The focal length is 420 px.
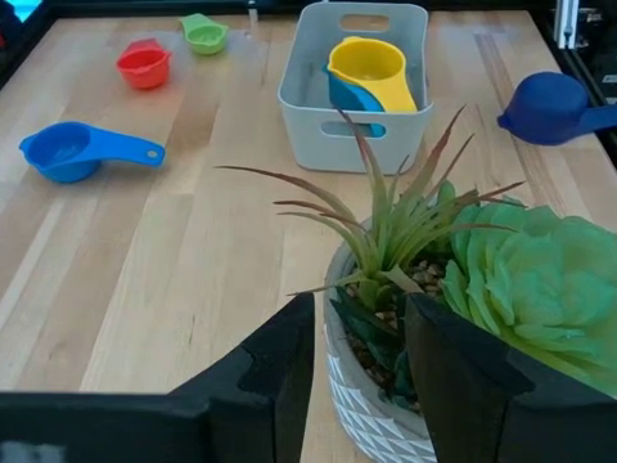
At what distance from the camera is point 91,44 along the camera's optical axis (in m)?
0.602

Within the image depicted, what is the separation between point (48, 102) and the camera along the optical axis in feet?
1.714

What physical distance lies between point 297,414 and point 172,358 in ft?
0.865

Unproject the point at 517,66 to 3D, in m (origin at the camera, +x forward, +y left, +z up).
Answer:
(0.529, -0.270, 0.213)

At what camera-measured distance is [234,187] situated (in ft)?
1.381

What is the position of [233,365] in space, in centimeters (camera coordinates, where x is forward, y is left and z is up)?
(6.6, 1.2, -2.1)

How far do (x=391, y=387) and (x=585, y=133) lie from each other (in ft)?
1.373

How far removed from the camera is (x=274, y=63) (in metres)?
0.553

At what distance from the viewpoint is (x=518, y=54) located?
1.787 feet

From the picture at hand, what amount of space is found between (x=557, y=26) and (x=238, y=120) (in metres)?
0.444

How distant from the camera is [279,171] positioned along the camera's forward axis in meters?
0.431

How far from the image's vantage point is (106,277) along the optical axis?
36.2cm

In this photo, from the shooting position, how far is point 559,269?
0.540 feet

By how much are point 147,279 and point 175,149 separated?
0.541 ft

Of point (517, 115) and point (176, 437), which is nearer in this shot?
point (176, 437)

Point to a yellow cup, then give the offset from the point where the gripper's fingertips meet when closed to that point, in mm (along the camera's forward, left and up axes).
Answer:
[370, 67], offset (338, -54, 197)

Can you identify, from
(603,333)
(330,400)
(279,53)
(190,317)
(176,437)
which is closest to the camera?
(176,437)

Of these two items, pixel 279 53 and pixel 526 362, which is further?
pixel 279 53
